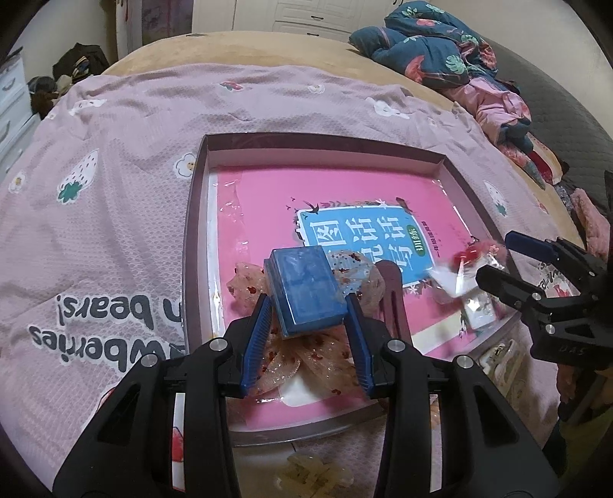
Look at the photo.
Input: depth of the spot at pixel (458, 319)
Use inches. A rough figure will do.
Output: about 7 in
Input: Report the depth value at the spot at pixel (432, 239). Use inches. A rough figure will do.
Output: about 9 in
Input: Which of the spot at pixel (126, 133) or the spot at pixel (274, 94) is the shorter distance from the camera?
Output: the spot at pixel (126, 133)
